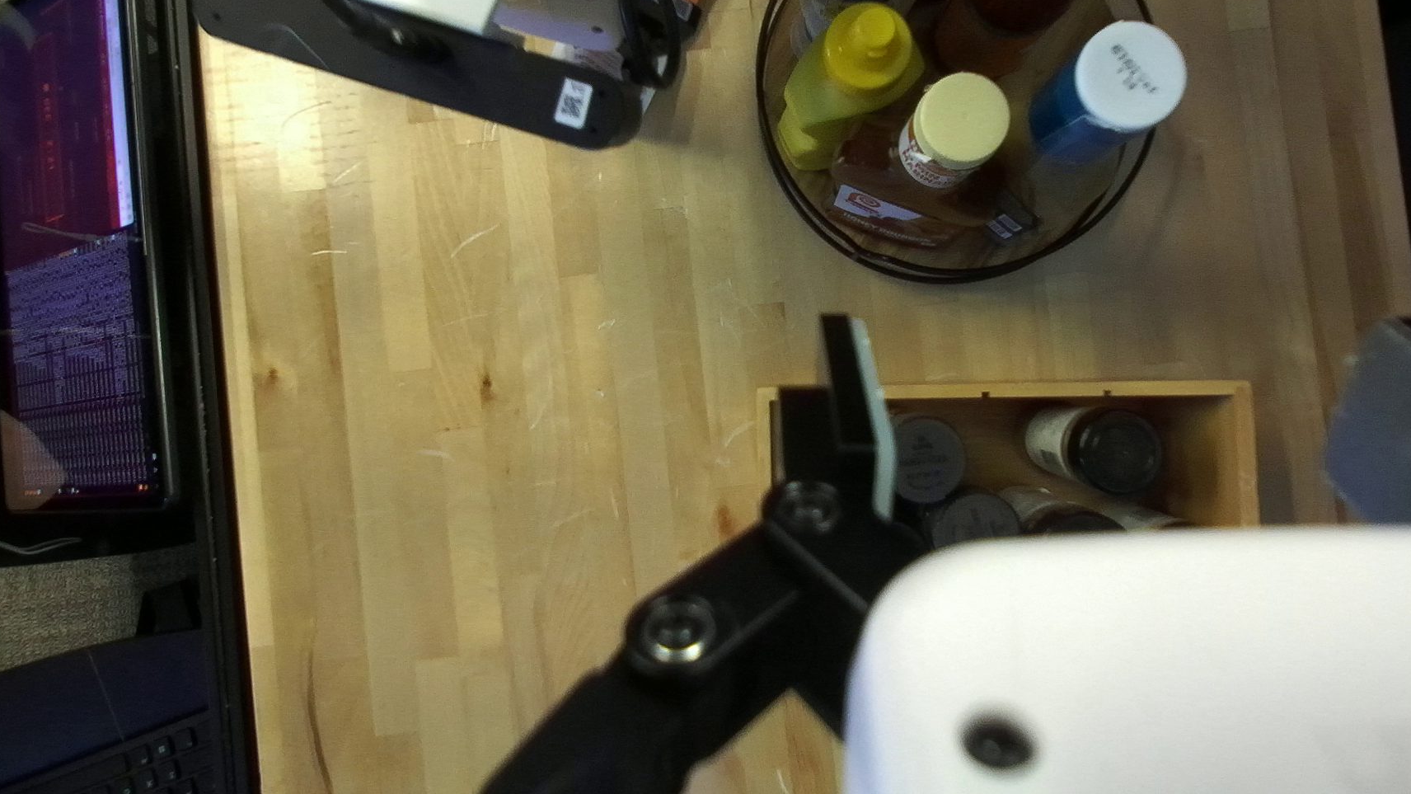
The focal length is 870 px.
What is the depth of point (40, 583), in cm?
148.2
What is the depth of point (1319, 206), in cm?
56.0
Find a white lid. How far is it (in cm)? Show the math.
Pixel: (1132, 59)
Endpoints: (1088, 111), (1173, 40)
Size in pixels = √((1173 - 1088)² + (111 - 40)²) = 111 px
Actual size ≈ 4.2 cm
Depth = focal length × actual size / size in pixels = 870 × 4.2 / 111 = 32.9 cm
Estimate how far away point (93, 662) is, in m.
0.739
